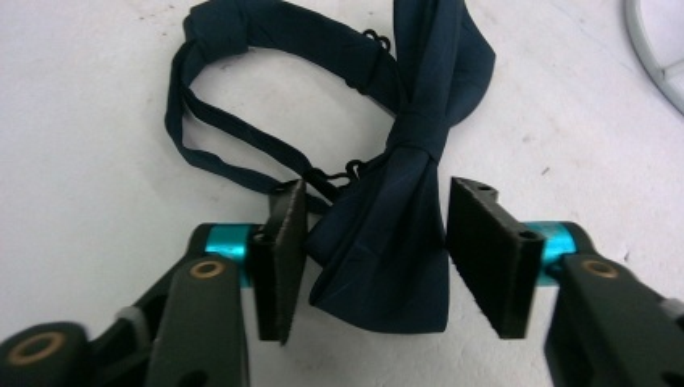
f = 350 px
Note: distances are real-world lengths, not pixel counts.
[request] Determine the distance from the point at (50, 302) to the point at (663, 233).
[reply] 0.212 m.
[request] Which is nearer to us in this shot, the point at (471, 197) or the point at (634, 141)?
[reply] The point at (471, 197).
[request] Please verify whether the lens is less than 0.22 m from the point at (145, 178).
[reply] Yes.
